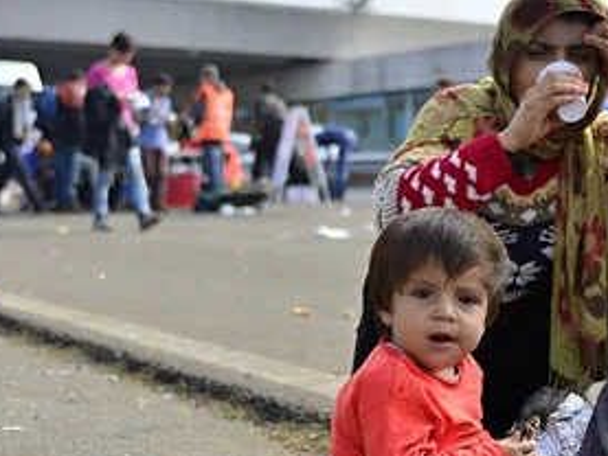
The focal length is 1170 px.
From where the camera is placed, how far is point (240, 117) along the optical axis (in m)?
47.7

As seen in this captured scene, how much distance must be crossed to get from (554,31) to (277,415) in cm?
165

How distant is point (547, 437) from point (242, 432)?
1174mm

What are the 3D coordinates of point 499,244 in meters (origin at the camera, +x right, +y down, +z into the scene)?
(0.42, 0.03, 2.49)

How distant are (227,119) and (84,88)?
3.00 metres

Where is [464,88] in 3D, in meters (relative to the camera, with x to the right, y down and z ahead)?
(0.44, -0.39, 3.24)

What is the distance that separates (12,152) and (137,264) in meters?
8.86

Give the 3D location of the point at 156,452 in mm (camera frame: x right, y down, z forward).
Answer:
(-438, 673, 3538)

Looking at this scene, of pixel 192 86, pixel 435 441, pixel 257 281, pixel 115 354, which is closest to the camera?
pixel 435 441

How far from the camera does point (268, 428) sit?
12.4 ft

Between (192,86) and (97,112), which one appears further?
(192,86)

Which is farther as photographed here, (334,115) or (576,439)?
(334,115)

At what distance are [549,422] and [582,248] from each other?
0.45 metres

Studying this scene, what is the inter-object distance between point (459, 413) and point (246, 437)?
54.9 inches

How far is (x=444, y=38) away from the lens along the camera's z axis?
45324 millimetres

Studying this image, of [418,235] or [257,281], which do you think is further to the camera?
[257,281]

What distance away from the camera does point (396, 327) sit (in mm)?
2454

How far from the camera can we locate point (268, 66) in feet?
149

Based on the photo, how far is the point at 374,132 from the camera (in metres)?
38.0

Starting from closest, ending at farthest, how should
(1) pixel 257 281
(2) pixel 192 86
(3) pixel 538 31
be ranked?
(3) pixel 538 31
(1) pixel 257 281
(2) pixel 192 86

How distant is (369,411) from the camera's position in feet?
7.65

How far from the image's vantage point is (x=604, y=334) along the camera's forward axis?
9.41ft

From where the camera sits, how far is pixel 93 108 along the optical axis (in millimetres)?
13962
